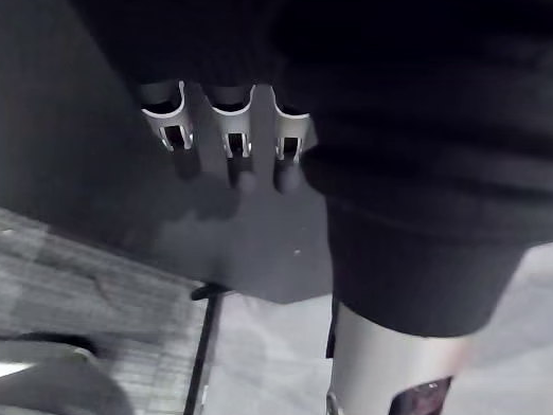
> Which is nearer to us in this shot, the point at column 337, row 386 or the point at column 447, row 316?
The point at column 447, row 316 sits closer.
> Tell me the distance from the viewpoint to the point at column 428, row 277. Roughly is fine.
It's roughly 7 centimeters from the lens.
> Straight-line distance, the point at column 337, row 386 to the point at column 447, row 316? Roughly is fine.
I get 4 centimeters.
> Checking: how far is the point at column 220, row 35 from the point at column 415, row 227? Roughly is fine.
I'd say 5 centimeters.
